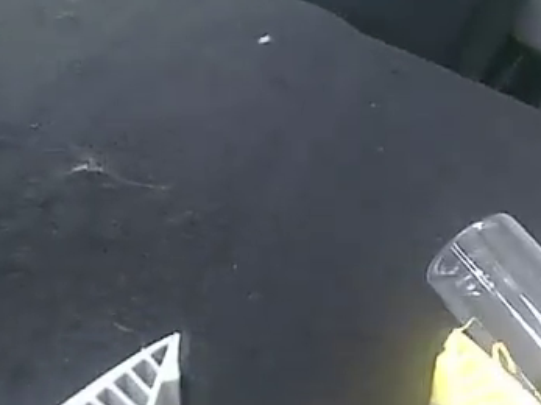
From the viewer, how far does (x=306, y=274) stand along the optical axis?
27.7cm

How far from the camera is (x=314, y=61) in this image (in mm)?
392

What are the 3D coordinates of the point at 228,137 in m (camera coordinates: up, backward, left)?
(0.029, -0.326, 0.019)

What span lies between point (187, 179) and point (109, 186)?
0.033 meters

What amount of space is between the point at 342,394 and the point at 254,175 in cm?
11.0

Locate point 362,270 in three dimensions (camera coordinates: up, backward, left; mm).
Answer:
(-28, -287, -37)

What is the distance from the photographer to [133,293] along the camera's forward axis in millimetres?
248

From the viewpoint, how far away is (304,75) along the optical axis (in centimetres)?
38.0

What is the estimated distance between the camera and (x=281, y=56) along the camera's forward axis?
1.271 ft

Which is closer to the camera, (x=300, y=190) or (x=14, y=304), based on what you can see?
(x=14, y=304)

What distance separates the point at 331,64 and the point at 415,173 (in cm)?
8.7

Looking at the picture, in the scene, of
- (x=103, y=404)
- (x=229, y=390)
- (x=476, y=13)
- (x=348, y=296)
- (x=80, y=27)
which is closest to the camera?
(x=103, y=404)

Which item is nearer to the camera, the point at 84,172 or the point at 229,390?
the point at 229,390

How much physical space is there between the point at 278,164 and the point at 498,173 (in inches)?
4.74

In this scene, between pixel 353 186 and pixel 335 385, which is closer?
pixel 335 385

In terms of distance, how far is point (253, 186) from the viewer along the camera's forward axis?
0.306 metres

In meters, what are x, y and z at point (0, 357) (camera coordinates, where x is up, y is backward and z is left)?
(-0.048, -0.216, 0.083)

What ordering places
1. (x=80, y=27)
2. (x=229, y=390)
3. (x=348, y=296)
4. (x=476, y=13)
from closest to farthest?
(x=229, y=390) → (x=348, y=296) → (x=80, y=27) → (x=476, y=13)

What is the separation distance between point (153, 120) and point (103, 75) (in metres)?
0.036

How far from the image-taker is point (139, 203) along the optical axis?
281 millimetres

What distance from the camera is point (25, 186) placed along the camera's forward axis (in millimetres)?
271

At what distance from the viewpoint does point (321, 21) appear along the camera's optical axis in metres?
0.426

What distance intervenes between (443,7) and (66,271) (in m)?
0.556
